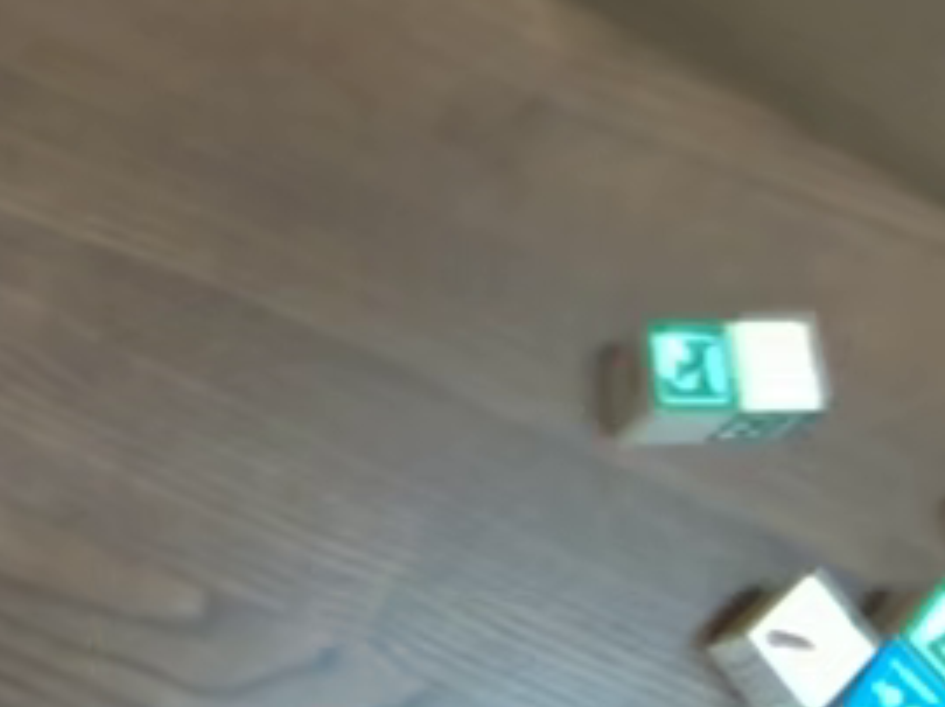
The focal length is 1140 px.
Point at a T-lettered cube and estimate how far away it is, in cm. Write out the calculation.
Location: (796, 649)
Edges: (744, 693), (852, 609)
Span in the image = √((852 − 744)² + (693 − 609)²) = 137 px
Physical span ≈ 4.1 cm
Distance from the camera = focal length × physical span ÷ span in the image = 1140 × 4.1 ÷ 137 = 34.1 cm
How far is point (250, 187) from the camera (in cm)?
36.4
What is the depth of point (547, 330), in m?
0.381
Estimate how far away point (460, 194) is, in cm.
38.8
